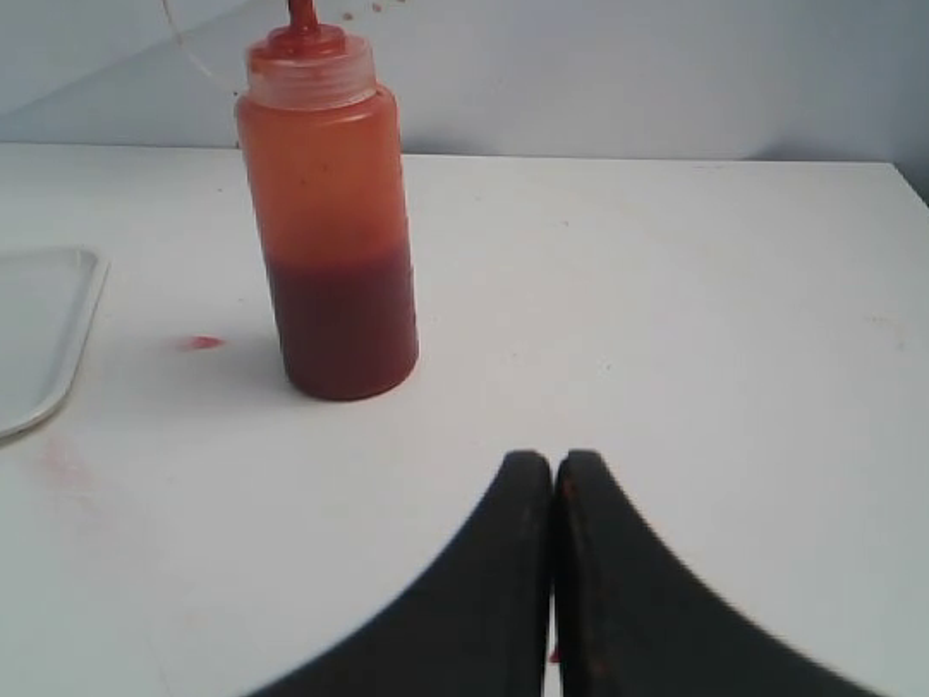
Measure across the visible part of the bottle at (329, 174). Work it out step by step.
Physical span ≈ 7.0 cm
Opposite edges: (251, 190), (401, 161)
Span in the image = √((401 − 251)² + (190 − 161)²) = 153 px
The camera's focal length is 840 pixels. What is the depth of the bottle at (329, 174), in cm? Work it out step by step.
Depth = focal length × physical span / span in the image = 840 × 7.0 / 153 = 38.4 cm
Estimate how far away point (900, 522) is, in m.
0.374
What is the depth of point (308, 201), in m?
0.383
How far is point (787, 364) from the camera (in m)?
0.474
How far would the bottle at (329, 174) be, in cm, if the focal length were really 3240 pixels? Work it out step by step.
Depth = focal length × physical span / span in the image = 3240 × 7.0 / 153 = 148.2 cm
